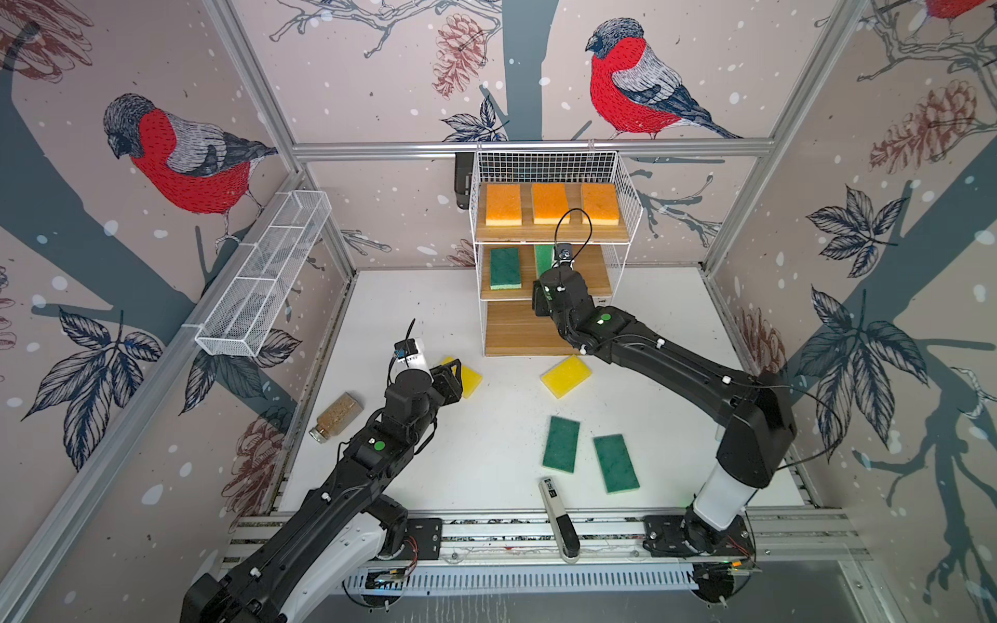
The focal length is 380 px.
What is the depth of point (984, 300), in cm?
52.5
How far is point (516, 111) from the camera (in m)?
0.916
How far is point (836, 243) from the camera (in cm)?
76.3
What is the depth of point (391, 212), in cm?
111.4
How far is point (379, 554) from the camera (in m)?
0.639
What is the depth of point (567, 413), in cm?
92.0
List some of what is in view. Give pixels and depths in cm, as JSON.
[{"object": "glass spice jar", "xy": [342, 411], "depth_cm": 87.8}, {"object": "white black handheld scanner", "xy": [568, 543], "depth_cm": 69.2}]
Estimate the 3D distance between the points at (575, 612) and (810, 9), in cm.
124.3
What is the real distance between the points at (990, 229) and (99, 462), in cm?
123.7
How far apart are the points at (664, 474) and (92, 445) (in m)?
0.974
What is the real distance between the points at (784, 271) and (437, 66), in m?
0.951
